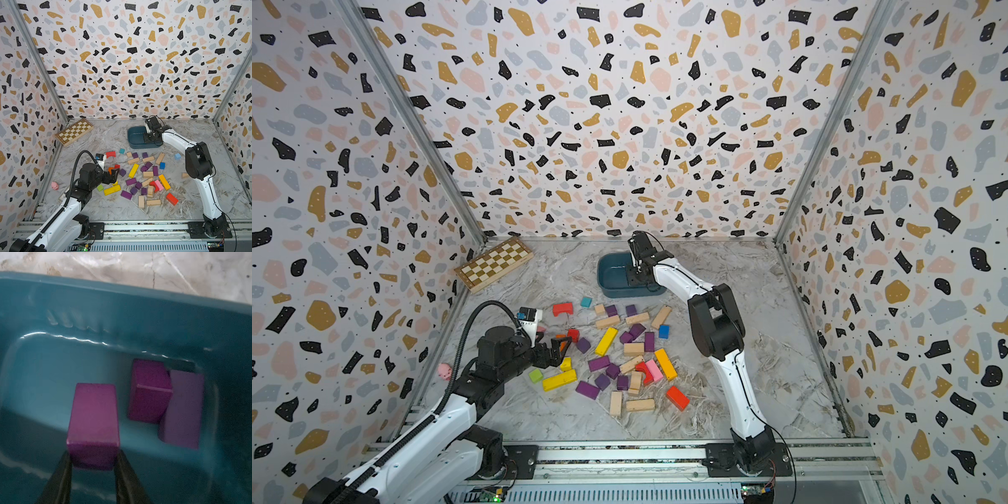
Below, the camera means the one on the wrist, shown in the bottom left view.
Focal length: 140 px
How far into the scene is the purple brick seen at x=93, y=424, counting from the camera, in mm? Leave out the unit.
84
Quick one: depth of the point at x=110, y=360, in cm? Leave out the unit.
14.8
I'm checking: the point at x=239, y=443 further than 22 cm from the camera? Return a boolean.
false
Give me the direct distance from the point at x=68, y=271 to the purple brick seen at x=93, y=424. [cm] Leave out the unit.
17.0
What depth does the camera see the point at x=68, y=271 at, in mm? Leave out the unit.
158
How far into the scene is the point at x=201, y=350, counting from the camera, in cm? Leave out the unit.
14.1
